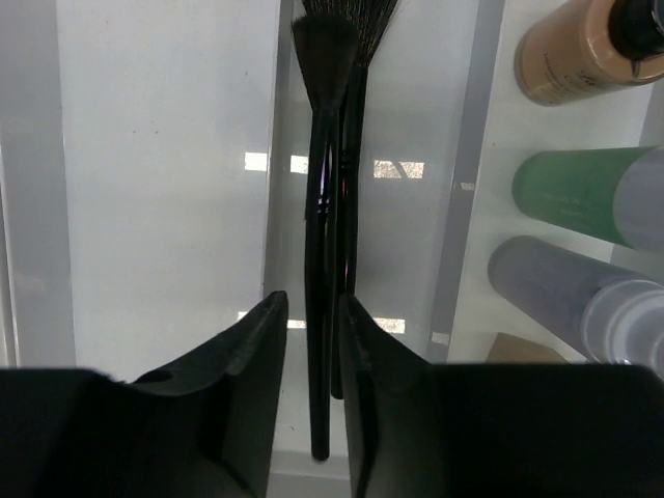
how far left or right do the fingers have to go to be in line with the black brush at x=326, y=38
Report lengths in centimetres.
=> right: 0.5 cm
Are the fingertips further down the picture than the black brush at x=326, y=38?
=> yes
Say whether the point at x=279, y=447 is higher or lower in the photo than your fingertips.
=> lower
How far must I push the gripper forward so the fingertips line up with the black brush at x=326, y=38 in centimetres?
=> about 6.0 cm
